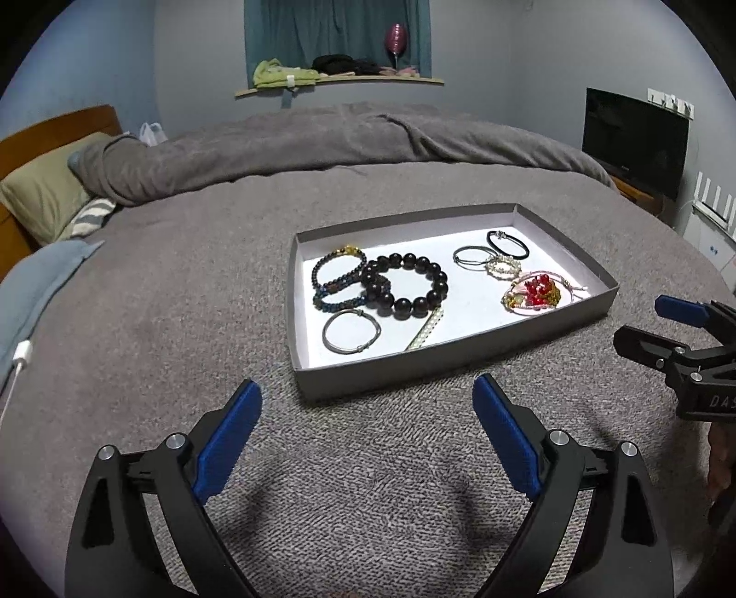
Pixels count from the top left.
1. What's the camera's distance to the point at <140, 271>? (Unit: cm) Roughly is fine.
About 33 cm
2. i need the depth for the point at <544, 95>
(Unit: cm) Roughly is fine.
About 134 cm
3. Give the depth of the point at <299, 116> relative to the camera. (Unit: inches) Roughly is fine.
About 37 in
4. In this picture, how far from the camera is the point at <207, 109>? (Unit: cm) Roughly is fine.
About 151 cm
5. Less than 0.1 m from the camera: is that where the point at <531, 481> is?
Yes
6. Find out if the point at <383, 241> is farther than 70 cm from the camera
No
